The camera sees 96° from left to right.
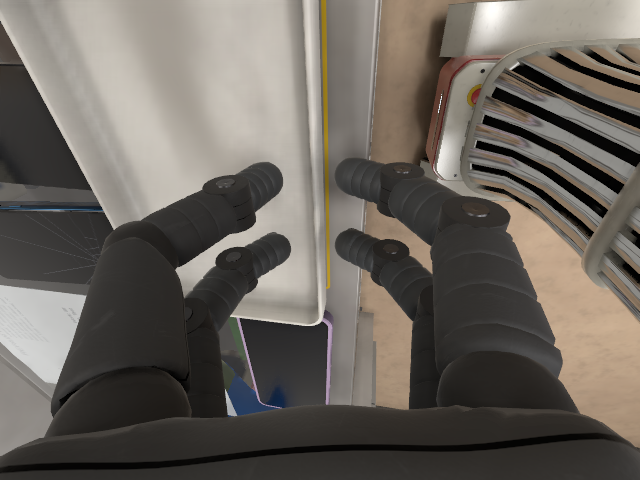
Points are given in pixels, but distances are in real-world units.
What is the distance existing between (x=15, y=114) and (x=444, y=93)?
75.6 cm

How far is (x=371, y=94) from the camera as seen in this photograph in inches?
5.12

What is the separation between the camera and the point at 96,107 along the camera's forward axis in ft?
0.500

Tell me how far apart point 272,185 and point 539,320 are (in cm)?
9.3

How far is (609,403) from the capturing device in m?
1.571

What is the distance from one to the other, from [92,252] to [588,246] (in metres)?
0.596

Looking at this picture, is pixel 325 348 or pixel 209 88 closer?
pixel 209 88

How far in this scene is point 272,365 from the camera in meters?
0.265

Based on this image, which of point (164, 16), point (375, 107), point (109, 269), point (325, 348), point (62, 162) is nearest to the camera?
point (109, 269)

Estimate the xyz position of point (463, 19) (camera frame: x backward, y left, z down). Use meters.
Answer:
(-0.663, -0.331, -0.508)

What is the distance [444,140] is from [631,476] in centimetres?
78.1

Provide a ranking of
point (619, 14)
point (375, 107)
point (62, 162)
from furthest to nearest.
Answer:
point (375, 107) > point (619, 14) > point (62, 162)

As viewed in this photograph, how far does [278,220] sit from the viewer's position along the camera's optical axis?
0.576 feet

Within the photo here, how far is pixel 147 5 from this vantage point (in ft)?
0.399

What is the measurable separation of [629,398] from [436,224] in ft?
7.571

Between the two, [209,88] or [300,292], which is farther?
[300,292]

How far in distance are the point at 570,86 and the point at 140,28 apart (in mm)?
631

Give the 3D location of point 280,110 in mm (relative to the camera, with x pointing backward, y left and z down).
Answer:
(-138, 19, -62)

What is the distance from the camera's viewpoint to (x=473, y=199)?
0.084 m

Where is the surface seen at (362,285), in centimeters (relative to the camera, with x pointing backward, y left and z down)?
(-136.7, -20.2, 21.6)

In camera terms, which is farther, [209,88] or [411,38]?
[411,38]

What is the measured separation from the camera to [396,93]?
875 millimetres

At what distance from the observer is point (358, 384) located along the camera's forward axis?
1.172 m
